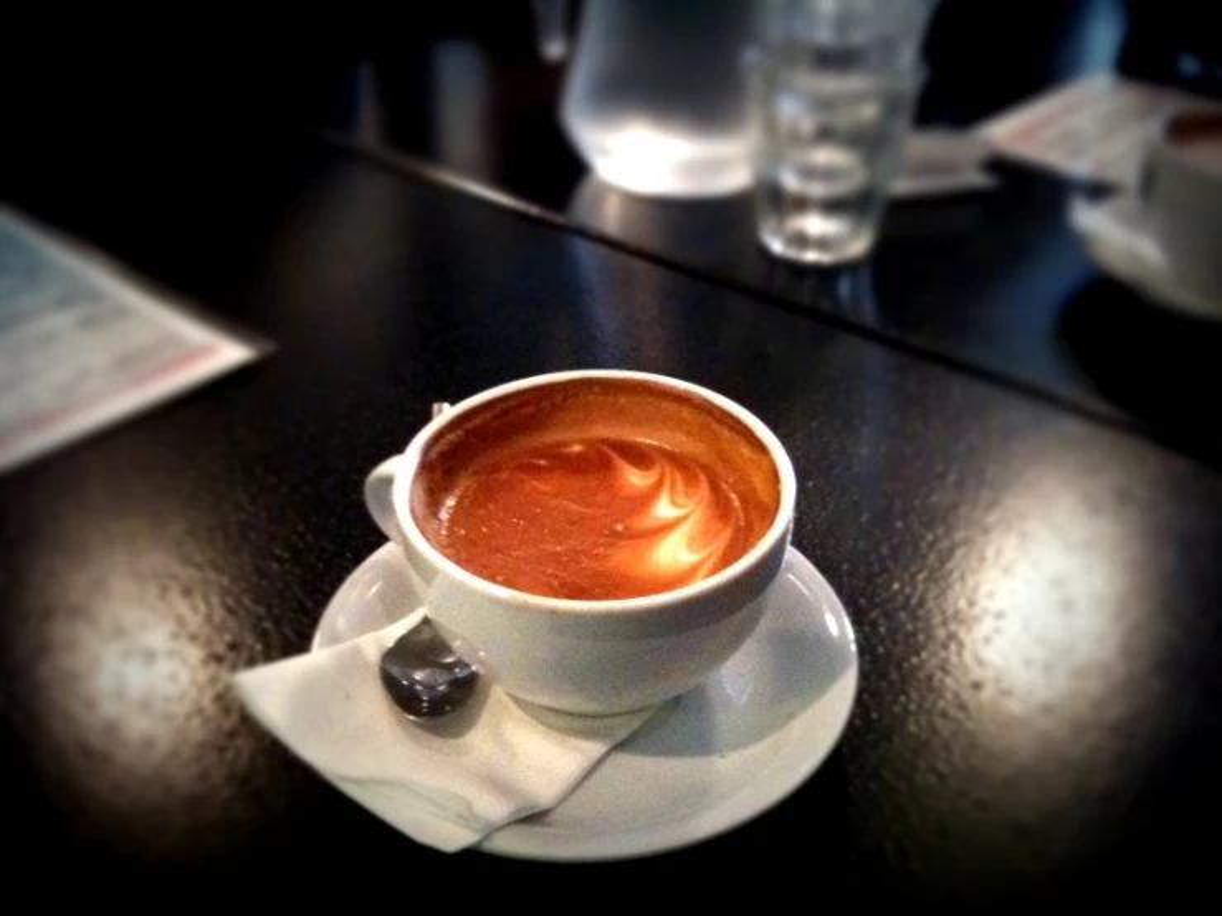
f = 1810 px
In terms of distance to the camera, between the cup of coffee seen at x=591, y=533 and the drinking glass seen at x=825, y=154 the larger belongs to the drinking glass.
The z-distance from the camera to the white ceramic coffee cup seen at x=587, y=629 is 463 mm.
The difference in camera distance, the surface at x=57, y=572 minus the white saucer in background seen at x=683, y=738, is 119 mm.
Going straight from the cup of coffee seen at x=591, y=533 to the surface at x=1183, y=620 covers 226 mm.
Relative to the camera, the surface at x=1183, y=620 sits at a depth of 607 mm.
